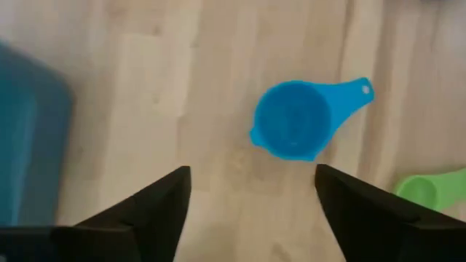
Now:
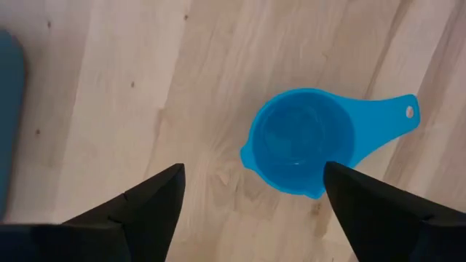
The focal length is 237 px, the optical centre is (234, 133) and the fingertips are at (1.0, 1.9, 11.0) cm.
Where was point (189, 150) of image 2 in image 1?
[207, 146]
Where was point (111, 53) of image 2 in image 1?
[137, 79]
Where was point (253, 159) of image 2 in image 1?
[261, 137]
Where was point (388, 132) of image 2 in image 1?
[353, 105]
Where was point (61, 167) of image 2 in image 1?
[101, 176]
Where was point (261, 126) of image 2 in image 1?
[263, 112]
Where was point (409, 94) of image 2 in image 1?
[362, 78]
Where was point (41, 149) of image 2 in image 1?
[83, 165]
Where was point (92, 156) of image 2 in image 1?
[126, 164]
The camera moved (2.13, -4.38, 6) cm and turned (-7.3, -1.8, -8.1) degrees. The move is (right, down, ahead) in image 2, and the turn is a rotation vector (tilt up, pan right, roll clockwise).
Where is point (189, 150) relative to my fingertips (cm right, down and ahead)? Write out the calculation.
In image 1: (207, 146)
Lens distortion: small
Corrected for the turn = (207, 146) rotated by (7.3, 1.8, 8.1) degrees = (215, 112)
Shift in y = 112 - 150 = -38 px
Pixels from centre = 112 - 133 = -21 px
Depth = (focal length * move down - pixels from centre * move ahead) / shift = (237 * (-4.38) - (-21) * 6) / (-38) = (-1038.06 - (-126)) / (-38) = -912.06 / (-38) = 24.0 cm
Right of the camera = (x - centre x) * depth / focal length = (189 - 234) * 24.0 / 237 = -4.6 cm
Down from the camera = (y - centre y) * depth / focal length = (150 - 133) * 24.0 / 237 = 1.7 cm
Offset = (right, down, depth) - fingertips = (-4.6, 1.7, 24.0) - (1.0, 1.9, 11.0) = (-5.6, -0.2, 13.0) cm
Between the fingers? no
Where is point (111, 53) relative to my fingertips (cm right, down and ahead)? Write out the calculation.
In image 1: (137, 79)
Lens distortion: small
Corrected for the turn = (137, 79) rotated by (7.3, 1.8, 8.1) degrees = (153, 34)
Shift in x = 153 - 111 = 42 px
Pixels from centre = 153 - 234 = -81 px
Depth = (focal length * move right - pixels from centre * move ahead) / shift = (237 * 2.13 - (-81) * 6) / 42 = (504.81 - (-486)) / 42 = 990.81 / 42 = 23.6 cm
Right of the camera ≈ -12.5 cm
Down from the camera ≈ -8.0 cm
Offset = (right, down, depth) - fingertips = (-12.5, -8.0, 23.6) - (1.0, 1.9, 11.0) = (-13.5, -9.9, 12.6) cm
Between the fingers? no
